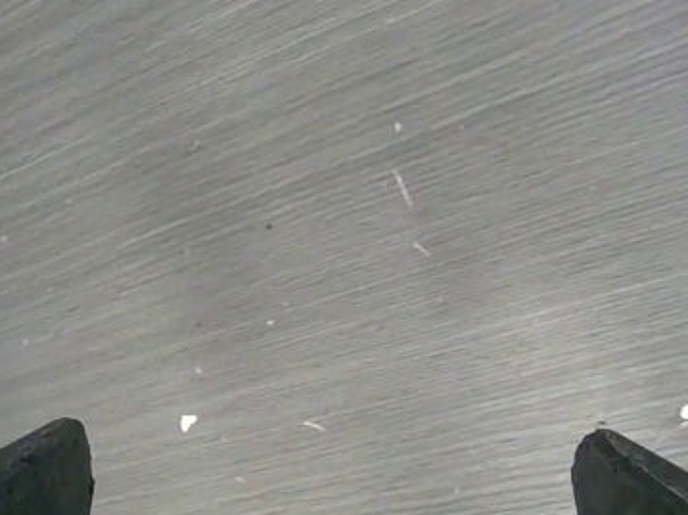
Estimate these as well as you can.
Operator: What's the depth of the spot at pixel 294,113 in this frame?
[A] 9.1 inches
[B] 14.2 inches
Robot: [B] 14.2 inches
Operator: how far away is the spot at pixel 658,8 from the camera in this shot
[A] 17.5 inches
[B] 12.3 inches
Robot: [B] 12.3 inches
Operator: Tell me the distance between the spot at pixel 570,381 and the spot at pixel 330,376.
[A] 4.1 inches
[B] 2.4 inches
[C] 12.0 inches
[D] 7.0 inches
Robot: [A] 4.1 inches
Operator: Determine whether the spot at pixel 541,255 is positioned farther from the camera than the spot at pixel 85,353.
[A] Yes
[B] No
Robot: [B] No
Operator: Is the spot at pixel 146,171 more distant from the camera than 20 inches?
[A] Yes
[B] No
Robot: [B] No
